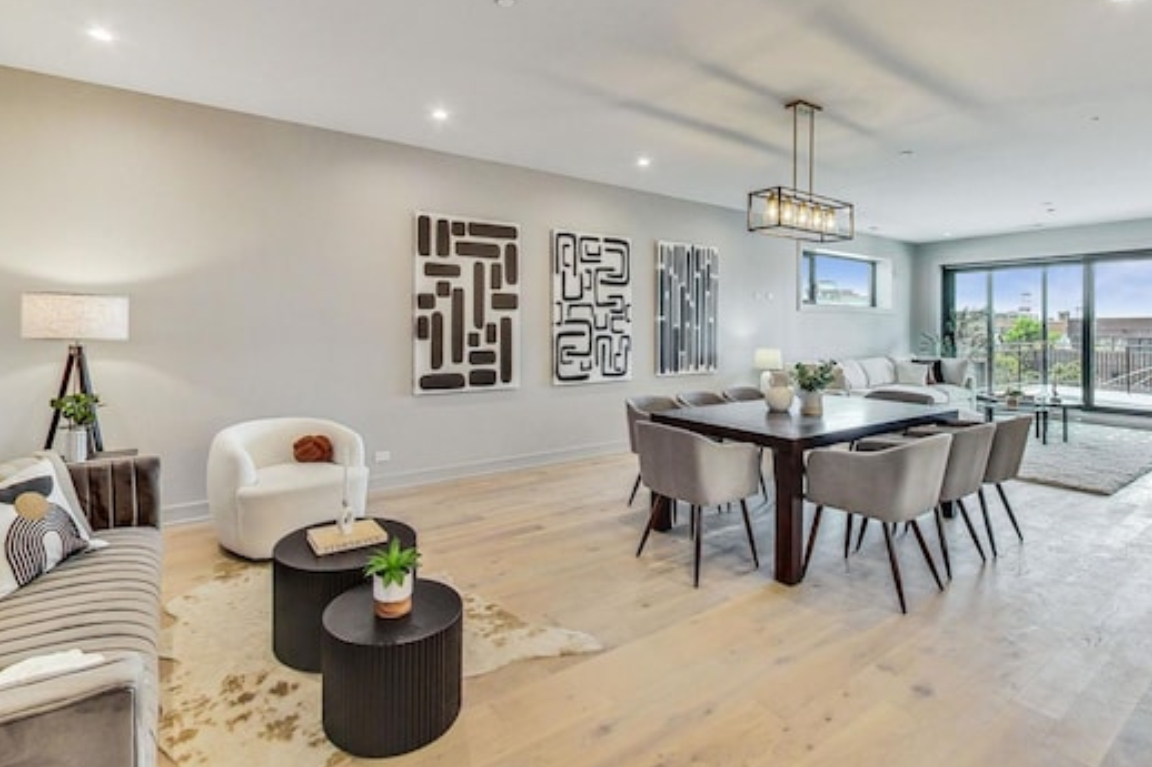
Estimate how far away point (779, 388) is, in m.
4.20
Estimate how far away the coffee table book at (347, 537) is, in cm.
262.1
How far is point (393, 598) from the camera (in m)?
2.03
